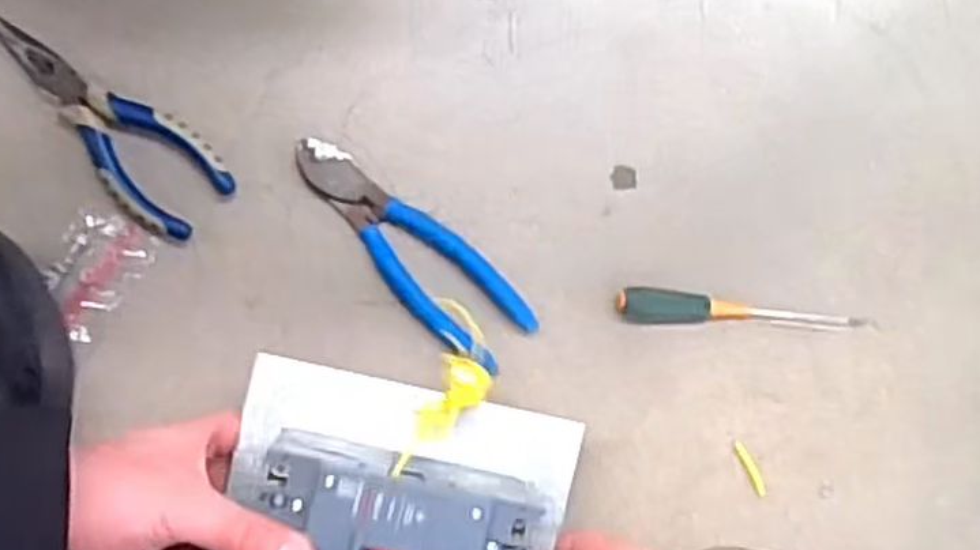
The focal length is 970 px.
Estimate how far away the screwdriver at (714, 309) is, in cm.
57.0
